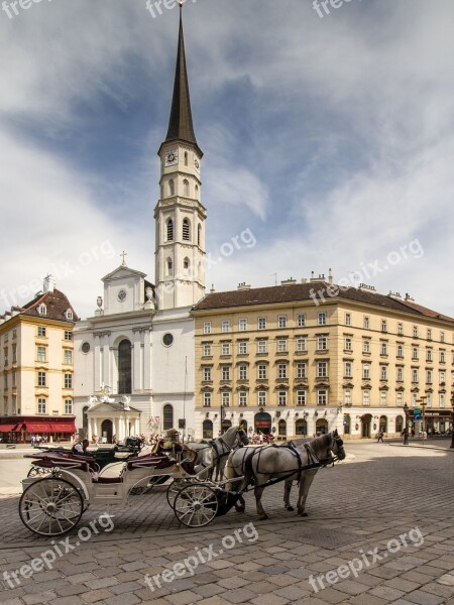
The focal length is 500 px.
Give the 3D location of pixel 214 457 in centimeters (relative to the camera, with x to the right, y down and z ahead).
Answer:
(-31, 380, 1232)

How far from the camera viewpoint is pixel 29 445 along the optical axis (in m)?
46.1

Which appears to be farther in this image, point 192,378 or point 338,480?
point 192,378

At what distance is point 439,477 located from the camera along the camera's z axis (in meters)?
17.1

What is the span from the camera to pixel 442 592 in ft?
19.8

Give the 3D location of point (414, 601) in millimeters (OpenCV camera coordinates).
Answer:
(2157, 3449, 5785)

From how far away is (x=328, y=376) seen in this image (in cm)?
4478

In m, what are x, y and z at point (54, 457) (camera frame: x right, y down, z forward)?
(-3.09, 2.78, 9.02)

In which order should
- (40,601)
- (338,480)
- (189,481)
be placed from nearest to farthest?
(40,601) → (189,481) → (338,480)

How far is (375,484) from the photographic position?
1508 cm

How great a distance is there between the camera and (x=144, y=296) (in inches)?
2194

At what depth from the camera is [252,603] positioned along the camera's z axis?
575 cm

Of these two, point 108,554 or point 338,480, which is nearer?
point 108,554

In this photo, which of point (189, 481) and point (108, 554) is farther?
point (189, 481)

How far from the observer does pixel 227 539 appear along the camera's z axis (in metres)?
8.30

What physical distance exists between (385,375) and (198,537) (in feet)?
140

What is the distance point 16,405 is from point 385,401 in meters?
38.6

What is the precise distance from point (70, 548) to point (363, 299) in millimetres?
42937

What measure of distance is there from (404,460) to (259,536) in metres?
17.7

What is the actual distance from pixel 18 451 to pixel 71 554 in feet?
82.7

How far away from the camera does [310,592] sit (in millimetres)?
6066

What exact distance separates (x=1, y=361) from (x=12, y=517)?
180ft

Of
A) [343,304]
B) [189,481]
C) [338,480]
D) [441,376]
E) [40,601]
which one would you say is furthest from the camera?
[441,376]
